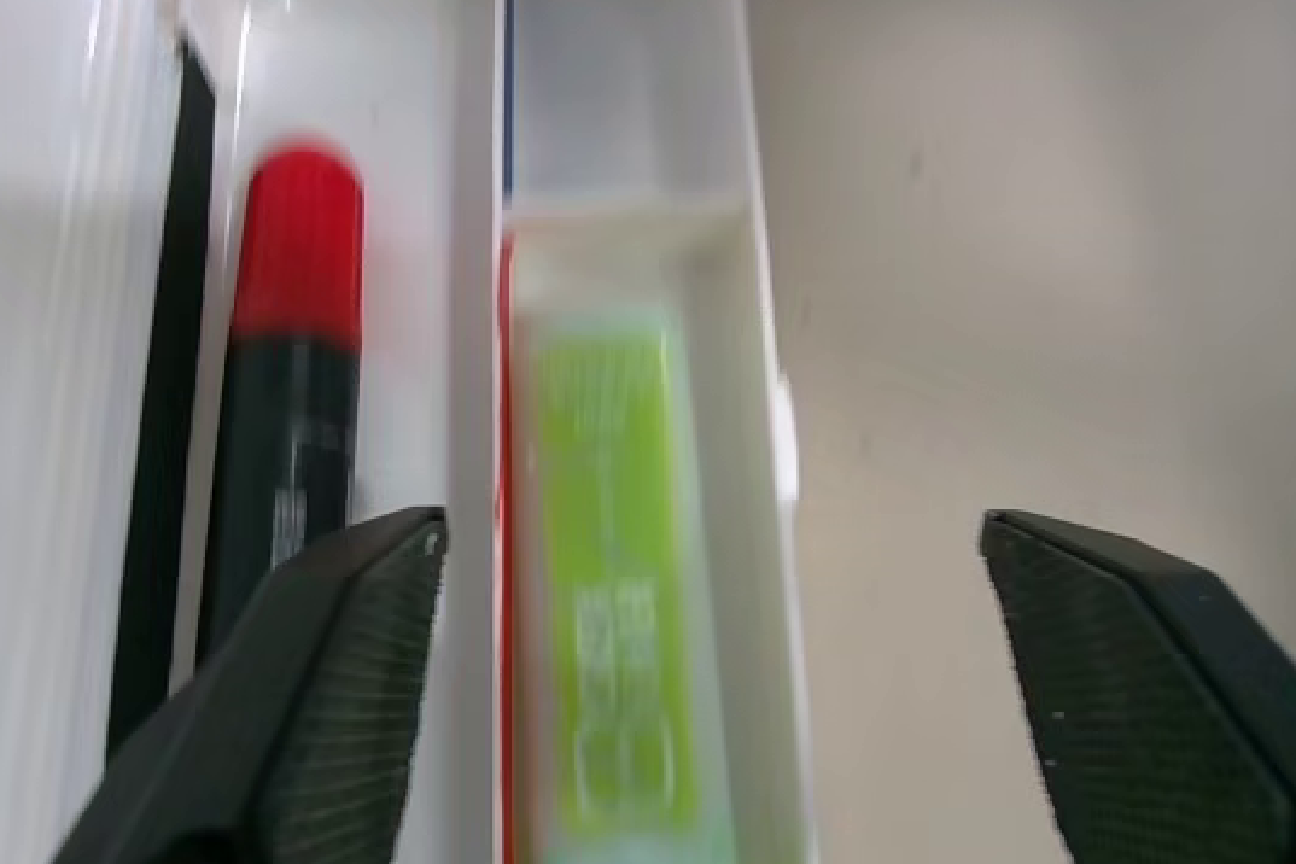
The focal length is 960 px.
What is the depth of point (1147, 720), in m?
0.072
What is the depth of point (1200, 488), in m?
0.143
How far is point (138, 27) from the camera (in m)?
0.138
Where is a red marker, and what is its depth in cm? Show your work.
Location: (290, 363)
Opposite edges: (224, 401), (356, 414)
Size in the image = √((356 - 224)² + (414 - 401)²) = 133 px
Real size ≈ 1.7 cm
Distance = focal length · real size / size in the image = 960 · 1.7 / 133 = 12.3 cm
